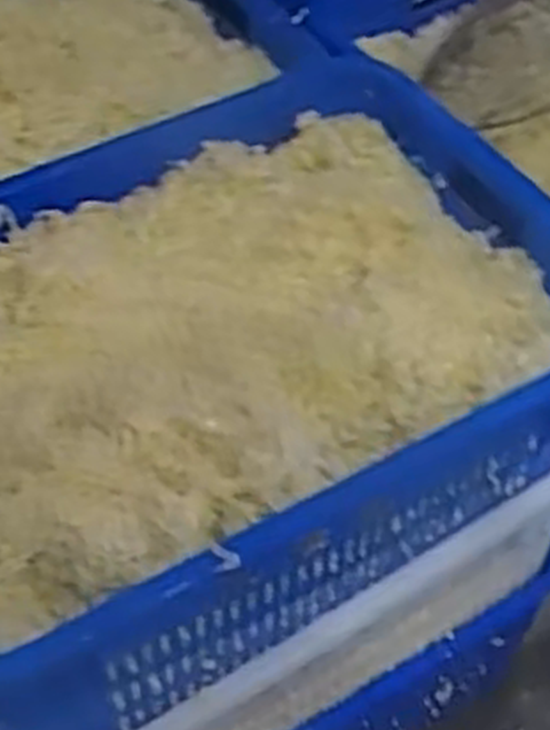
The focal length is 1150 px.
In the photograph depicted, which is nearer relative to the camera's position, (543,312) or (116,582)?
(116,582)

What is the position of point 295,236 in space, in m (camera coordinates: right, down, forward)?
(0.017, -0.104, 0.924)

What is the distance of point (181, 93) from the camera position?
43.93 inches

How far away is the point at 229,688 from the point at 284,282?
31.6 centimetres

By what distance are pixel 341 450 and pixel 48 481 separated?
205mm

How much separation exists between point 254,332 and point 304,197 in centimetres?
13.4

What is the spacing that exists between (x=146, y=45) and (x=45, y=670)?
67.1 cm

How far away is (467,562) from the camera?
97.8 cm

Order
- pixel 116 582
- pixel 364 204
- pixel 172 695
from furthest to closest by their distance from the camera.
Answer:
pixel 364 204 → pixel 172 695 → pixel 116 582

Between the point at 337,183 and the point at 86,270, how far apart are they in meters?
0.24

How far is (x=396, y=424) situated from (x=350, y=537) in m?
0.10

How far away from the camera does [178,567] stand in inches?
28.83

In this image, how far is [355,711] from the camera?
3.450ft

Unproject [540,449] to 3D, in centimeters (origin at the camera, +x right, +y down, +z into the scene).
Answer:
(21.2, 6.7, 92.2)

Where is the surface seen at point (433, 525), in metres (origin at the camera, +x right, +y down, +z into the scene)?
(0.124, 0.125, 0.904)

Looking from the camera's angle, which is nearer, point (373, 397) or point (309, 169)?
point (373, 397)

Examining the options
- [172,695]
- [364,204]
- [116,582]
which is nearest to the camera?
[116,582]

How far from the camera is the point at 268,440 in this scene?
2.638ft

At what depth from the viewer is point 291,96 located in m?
1.02

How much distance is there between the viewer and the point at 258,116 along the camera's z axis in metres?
1.02

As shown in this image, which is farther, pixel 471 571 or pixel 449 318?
pixel 471 571

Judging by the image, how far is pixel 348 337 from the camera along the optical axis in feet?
2.85

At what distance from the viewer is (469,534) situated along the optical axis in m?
0.94
